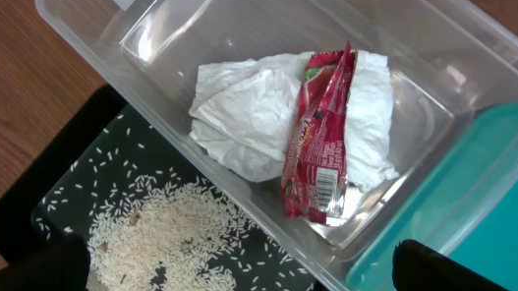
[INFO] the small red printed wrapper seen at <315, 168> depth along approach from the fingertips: 14.0 centimeters
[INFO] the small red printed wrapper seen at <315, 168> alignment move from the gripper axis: right 5.6 centimeters, down 5.5 centimeters
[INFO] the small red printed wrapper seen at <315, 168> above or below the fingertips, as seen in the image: above
